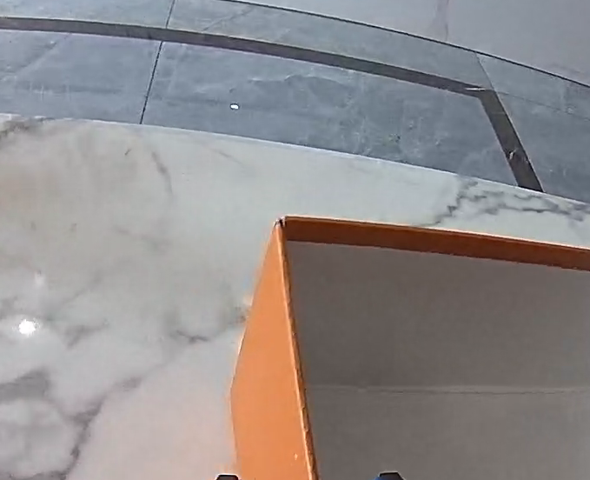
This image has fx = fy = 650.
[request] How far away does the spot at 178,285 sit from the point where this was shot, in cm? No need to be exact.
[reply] 36 cm
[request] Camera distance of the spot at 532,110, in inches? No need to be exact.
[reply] 60 in
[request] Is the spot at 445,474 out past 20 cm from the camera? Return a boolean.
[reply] true
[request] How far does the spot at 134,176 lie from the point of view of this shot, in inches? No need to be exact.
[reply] 16 in
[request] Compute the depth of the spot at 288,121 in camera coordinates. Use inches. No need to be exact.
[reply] 49 in
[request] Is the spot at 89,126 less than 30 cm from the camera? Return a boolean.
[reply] false
